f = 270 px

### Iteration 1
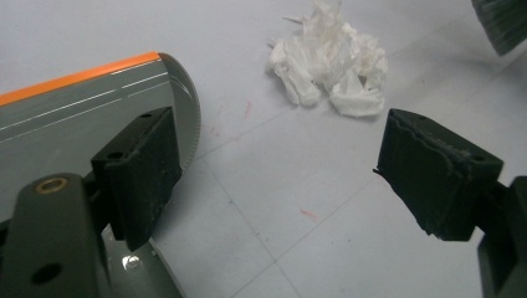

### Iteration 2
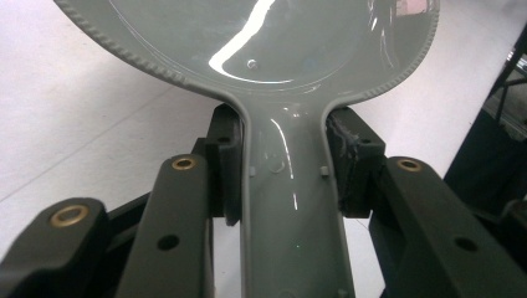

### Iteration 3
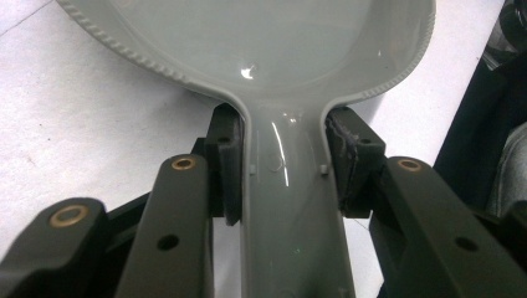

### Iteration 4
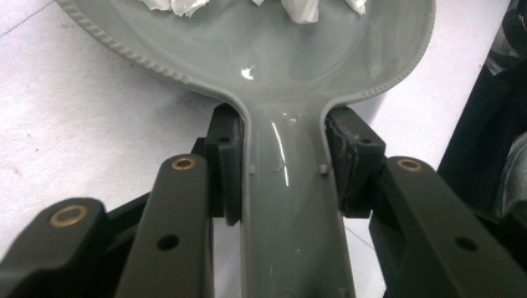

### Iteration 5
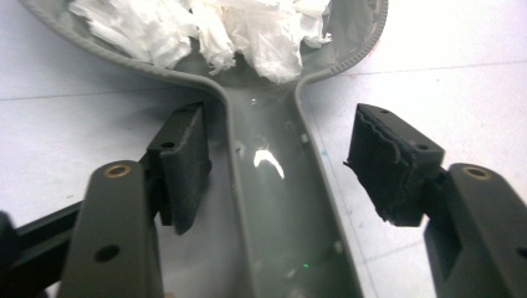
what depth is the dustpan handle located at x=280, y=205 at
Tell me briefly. It's about 0.088 metres away.
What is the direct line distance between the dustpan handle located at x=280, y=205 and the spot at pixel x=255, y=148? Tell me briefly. Around 0.022 metres.
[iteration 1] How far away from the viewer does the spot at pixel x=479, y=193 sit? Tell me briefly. 0.070 metres from the camera.
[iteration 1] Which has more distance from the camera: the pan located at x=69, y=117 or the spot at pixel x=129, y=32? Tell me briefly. The farther one is the spot at pixel x=129, y=32.
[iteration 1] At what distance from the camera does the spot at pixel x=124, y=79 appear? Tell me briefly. The camera is 0.225 metres from the spot at pixel x=124, y=79.
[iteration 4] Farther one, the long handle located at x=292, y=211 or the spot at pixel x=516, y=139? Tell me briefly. The spot at pixel x=516, y=139, it's more distant.
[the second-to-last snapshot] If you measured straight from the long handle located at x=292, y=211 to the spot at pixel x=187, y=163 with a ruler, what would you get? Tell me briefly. Roughly 0.035 metres.
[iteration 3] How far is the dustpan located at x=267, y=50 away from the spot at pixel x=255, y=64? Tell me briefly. It comes to 0.010 metres.
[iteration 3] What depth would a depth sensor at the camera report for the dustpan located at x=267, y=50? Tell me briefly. Estimated at 0.128 metres.
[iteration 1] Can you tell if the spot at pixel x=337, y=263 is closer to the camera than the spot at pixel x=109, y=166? no
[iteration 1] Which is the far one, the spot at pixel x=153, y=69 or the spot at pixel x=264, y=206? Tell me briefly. It's the spot at pixel x=153, y=69.
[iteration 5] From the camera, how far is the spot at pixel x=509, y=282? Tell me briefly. 0.045 metres, roughly.
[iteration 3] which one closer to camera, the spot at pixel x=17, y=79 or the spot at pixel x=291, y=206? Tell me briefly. The spot at pixel x=291, y=206 is closer.
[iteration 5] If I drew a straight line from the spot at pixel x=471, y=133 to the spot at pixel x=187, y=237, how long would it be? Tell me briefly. It comes to 0.164 metres.
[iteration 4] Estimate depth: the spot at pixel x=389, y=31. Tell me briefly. The spot at pixel x=389, y=31 sits about 0.137 metres away.
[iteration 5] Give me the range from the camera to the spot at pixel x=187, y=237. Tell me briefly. Approximately 0.099 metres.
